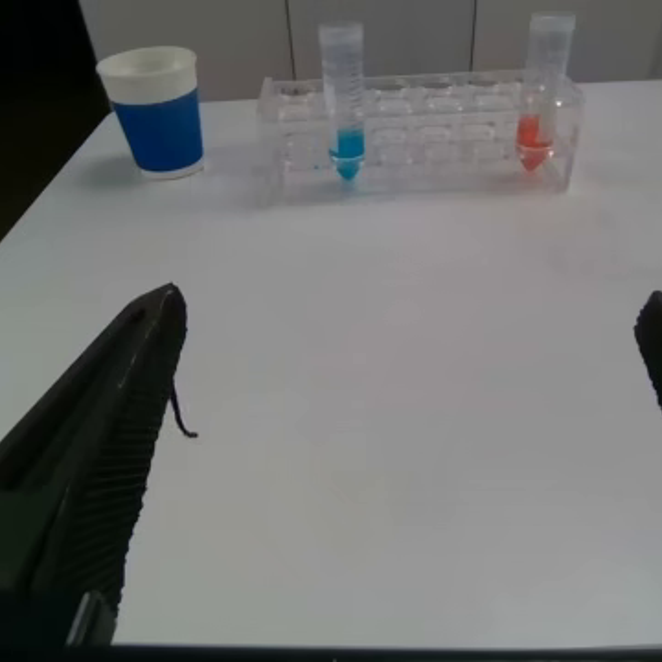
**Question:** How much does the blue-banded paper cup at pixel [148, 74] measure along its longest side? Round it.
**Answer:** 0.10 m

